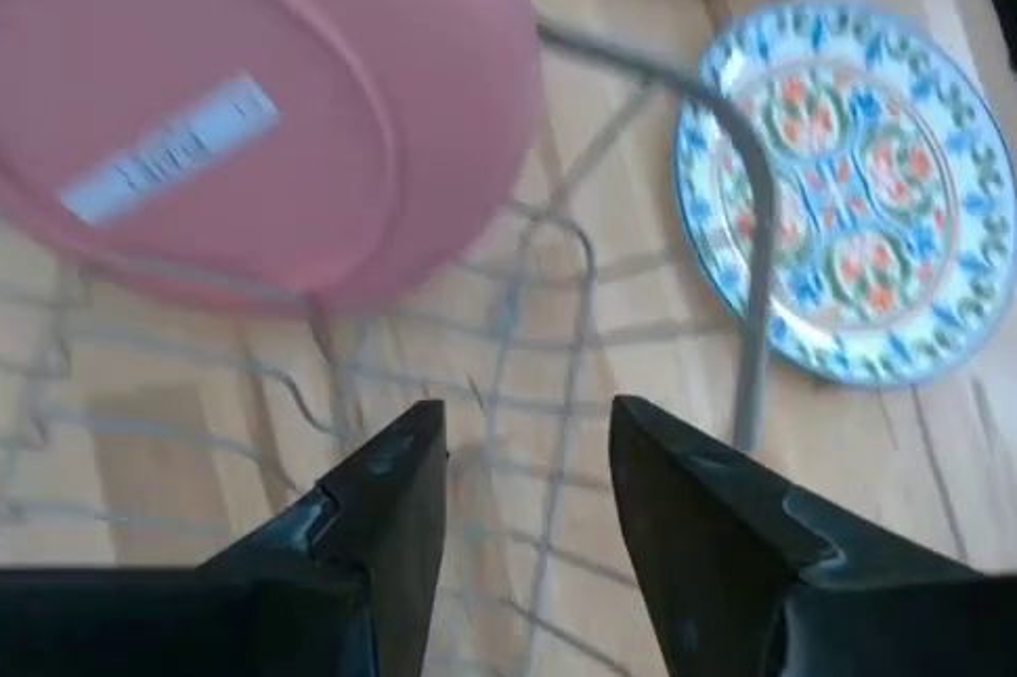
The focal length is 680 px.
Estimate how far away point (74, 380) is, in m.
0.27
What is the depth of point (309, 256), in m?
0.22
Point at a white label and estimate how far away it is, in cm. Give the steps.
Location: (237, 114)
Edge pixels: (156, 133), (185, 179)
Span in the image = √((185 − 156)² + (179 − 133)²) = 54 px
Real span ≈ 1.4 cm
Depth = focal length × real span / span in the image = 680 × 1.4 / 54 = 17.6 cm
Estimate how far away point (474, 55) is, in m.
0.17
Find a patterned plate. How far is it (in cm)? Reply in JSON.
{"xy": [862, 103], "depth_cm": 36.2}
